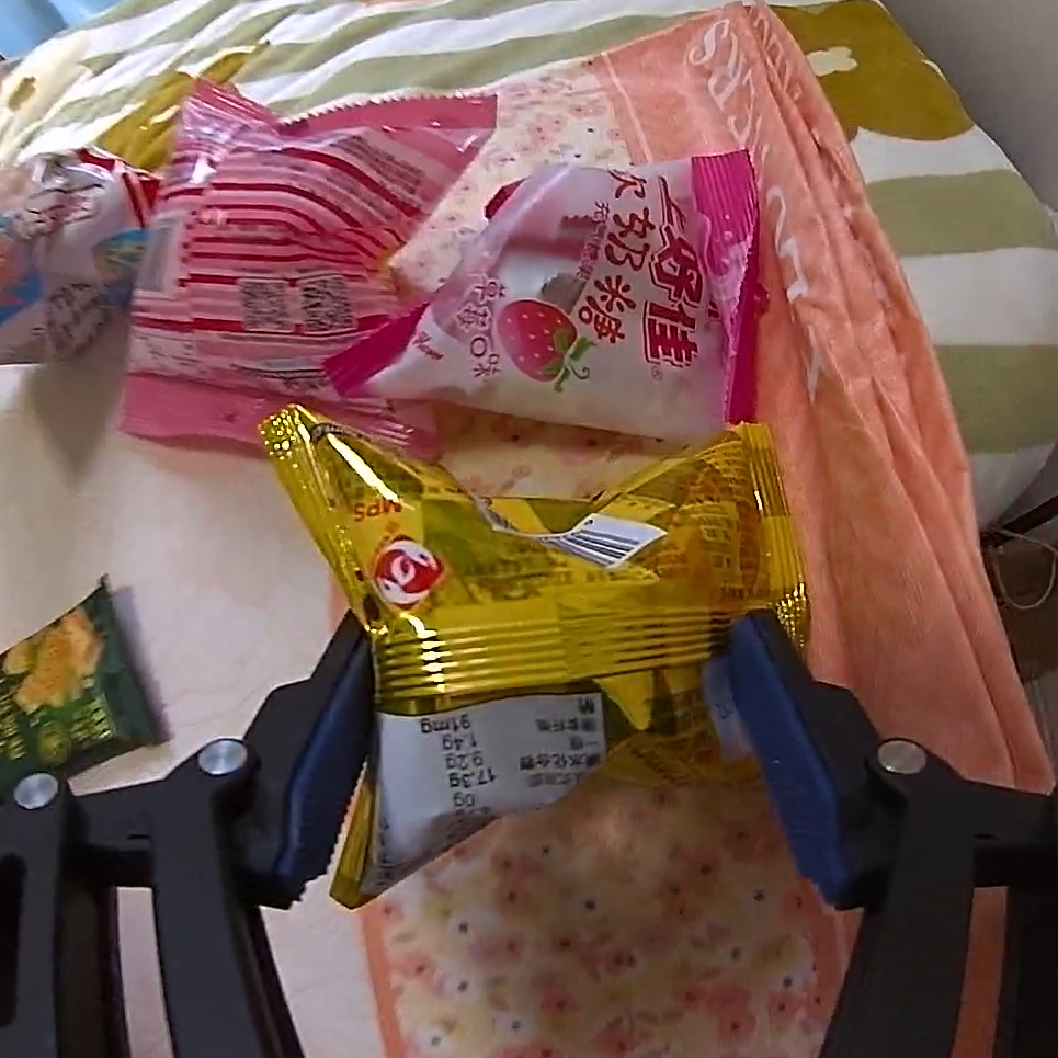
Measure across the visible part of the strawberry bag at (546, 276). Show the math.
Real size ≈ 6.3 cm
Edges: (545, 421), (548, 166)
Size in pixels = sqrt((548 - 545)^2 + (421 - 166)^2) = 255 px
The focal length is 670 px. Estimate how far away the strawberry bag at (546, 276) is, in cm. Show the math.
Depth = focal length * real size / size in pixels = 670 * 6.3 / 255 = 16.6 cm
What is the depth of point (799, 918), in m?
0.12
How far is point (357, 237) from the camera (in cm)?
16.0
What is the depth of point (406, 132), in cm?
16.6
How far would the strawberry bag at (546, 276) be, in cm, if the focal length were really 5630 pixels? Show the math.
Depth = focal length * real size / size in pixels = 5630 * 6.3 / 255 = 139.1 cm
